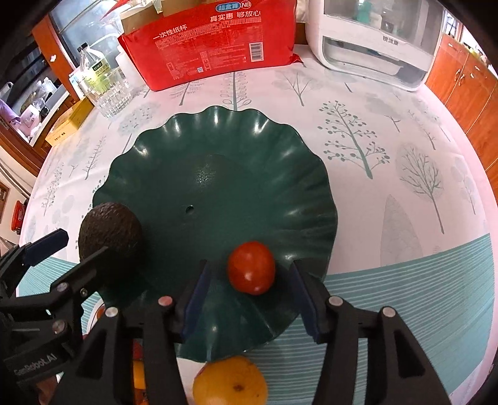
Query: If this photo were rotated 90 degrees counterclockwise, would the avocado be below or above the red tomato @ (251, 263)?
Result: below
Query: If air were blown at the avocado from the photo's middle outward, which way would the avocado be pushed, right or left?
Result: left
